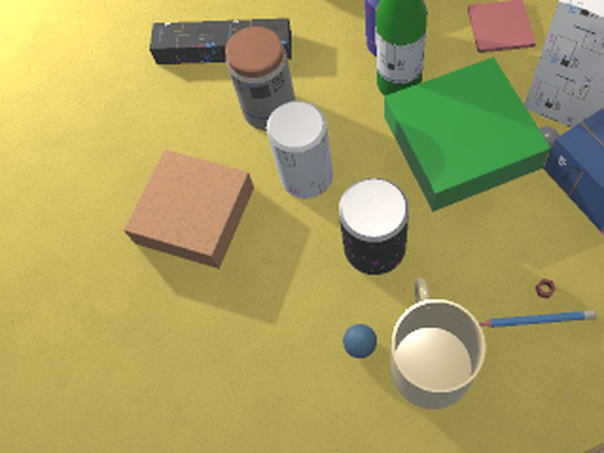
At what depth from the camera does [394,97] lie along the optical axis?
0.831 metres

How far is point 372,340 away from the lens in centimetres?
73.5

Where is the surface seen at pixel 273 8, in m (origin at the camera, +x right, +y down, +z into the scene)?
(-0.040, -0.312, 0.973)

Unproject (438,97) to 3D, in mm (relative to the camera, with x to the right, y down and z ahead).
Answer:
(168, -159, 825)

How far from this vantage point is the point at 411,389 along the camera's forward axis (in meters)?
0.671

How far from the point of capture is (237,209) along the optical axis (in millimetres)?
822

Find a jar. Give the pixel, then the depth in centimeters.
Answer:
(258,72), 77.7 centimeters

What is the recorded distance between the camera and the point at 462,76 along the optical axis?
834 millimetres

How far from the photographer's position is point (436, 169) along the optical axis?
78.6cm

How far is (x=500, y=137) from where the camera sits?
31.25 inches

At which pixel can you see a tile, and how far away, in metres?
[500, 25], 0.912 metres

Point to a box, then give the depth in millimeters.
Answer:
(207, 38), 917 millimeters

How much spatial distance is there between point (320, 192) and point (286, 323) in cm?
16.4

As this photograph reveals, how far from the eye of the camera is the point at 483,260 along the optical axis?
2.587ft

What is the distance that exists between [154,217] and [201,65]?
251 mm
